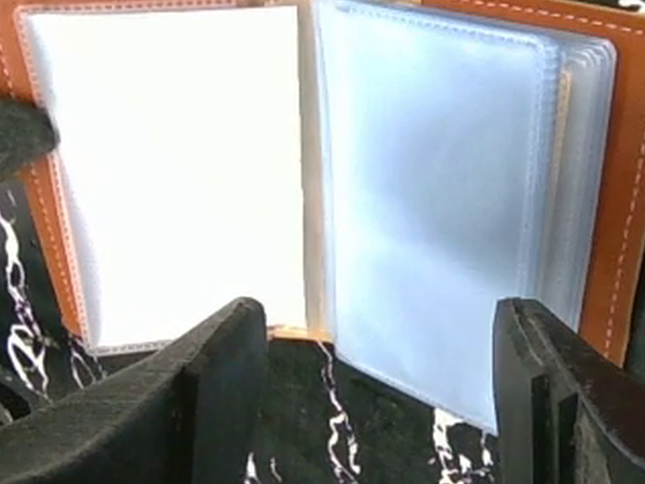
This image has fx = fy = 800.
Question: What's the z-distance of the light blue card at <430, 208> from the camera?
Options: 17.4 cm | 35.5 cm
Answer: 17.4 cm

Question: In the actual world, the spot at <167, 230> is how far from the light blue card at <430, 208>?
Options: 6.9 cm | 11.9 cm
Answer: 6.9 cm

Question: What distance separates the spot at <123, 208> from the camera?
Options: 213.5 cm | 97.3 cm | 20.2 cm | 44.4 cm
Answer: 20.2 cm

